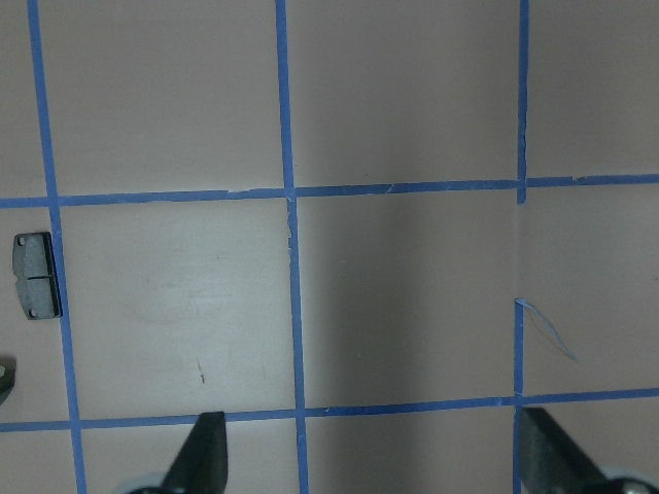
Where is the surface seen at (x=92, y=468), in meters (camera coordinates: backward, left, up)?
(-0.515, 0.260, -0.238)

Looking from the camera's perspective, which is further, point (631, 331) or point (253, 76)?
point (631, 331)

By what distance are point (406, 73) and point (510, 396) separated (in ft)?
1.194

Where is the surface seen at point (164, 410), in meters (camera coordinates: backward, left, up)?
(-0.511, 0.180, -0.173)

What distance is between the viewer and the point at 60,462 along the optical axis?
51.3 cm

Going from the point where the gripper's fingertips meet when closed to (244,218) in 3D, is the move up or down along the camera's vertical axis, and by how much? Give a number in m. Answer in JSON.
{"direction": "up", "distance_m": 0.089}

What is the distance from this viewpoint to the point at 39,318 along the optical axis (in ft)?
1.594

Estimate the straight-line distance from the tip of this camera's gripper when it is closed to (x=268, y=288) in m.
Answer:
0.350

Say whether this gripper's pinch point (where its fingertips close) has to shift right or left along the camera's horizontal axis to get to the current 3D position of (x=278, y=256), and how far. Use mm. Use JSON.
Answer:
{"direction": "left", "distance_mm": 68}

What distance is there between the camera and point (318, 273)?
0.501 meters

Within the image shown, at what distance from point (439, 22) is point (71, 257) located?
44.1 centimetres

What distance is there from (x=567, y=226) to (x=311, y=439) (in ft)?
1.177

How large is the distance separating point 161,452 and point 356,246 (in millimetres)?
307

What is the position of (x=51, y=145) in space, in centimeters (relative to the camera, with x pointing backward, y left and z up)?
(-47.4, 27.8, 10.3)

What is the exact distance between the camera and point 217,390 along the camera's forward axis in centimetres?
51.1

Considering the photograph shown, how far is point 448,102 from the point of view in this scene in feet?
1.594

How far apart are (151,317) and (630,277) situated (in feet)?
1.686

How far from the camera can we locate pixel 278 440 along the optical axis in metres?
0.521

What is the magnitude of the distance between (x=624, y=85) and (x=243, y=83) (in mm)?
391

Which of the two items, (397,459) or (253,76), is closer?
(253,76)

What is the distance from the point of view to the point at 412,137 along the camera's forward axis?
1.602 ft

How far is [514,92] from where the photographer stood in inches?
19.19

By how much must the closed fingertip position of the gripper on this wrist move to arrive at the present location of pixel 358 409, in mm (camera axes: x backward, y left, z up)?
(-360, -16, -117)

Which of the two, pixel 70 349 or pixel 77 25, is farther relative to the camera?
pixel 70 349

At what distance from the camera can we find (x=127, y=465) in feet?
1.694
